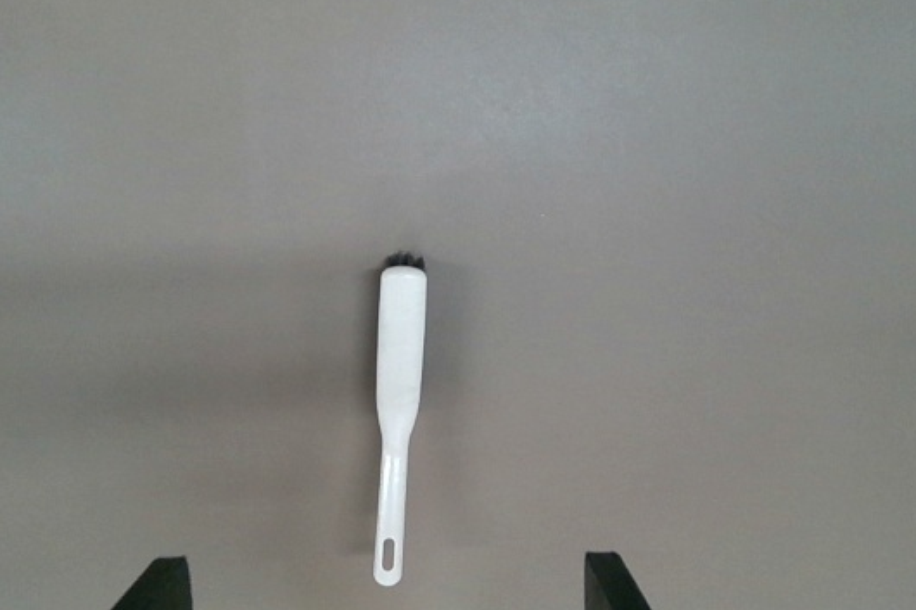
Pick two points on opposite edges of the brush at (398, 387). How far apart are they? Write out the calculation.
True size ≈ 28.7 cm
Edge pixels: (388, 585), (405, 253)
Size in pixels = √((405 − 388)² + (585 − 253)²) = 332 px
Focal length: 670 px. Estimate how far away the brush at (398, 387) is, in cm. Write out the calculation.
Distance from the camera = focal length × true size ÷ size in pixels = 670 × 28.7 ÷ 332 = 57.9 cm
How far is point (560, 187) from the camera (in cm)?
59.1
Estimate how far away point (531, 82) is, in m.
0.569
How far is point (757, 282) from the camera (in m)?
0.617
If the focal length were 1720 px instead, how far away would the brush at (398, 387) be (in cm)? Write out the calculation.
Distance from the camera = focal length × true size ÷ size in pixels = 1720 × 28.7 ÷ 332 = 148.7 cm
